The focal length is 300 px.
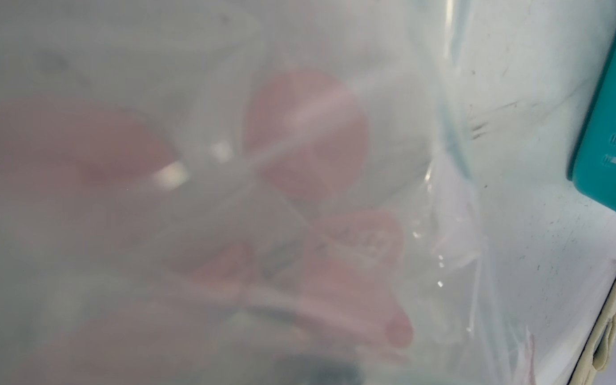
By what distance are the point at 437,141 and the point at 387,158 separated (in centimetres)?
2.2

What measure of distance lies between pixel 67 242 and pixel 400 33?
0.258 feet

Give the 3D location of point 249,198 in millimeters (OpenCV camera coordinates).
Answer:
(-12, 1, 66)

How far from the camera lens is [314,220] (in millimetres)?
77

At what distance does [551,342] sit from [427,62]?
0.34 m

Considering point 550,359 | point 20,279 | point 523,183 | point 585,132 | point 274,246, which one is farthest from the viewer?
point 550,359

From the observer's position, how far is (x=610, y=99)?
0.14 metres

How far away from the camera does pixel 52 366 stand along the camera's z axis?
58 mm

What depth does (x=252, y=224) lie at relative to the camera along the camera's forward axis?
0.225 ft

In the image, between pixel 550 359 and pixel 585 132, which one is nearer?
pixel 585 132

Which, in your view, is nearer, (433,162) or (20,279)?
(20,279)

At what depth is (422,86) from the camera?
0.08 meters

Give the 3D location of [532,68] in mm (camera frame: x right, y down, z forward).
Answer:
(88, -46, 108)

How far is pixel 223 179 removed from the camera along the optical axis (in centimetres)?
6.3

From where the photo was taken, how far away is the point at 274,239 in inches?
2.86

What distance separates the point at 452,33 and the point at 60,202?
9.6 centimetres

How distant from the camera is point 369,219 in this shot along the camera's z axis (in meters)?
0.09

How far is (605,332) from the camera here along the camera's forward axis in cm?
45.2

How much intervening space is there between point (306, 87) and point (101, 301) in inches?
2.14

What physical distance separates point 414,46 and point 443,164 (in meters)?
0.04

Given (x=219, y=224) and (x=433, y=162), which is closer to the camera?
(x=219, y=224)

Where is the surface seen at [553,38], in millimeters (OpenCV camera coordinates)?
(100, -59, 111)

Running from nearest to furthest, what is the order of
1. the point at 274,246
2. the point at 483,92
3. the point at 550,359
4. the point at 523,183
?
the point at 274,246
the point at 483,92
the point at 523,183
the point at 550,359
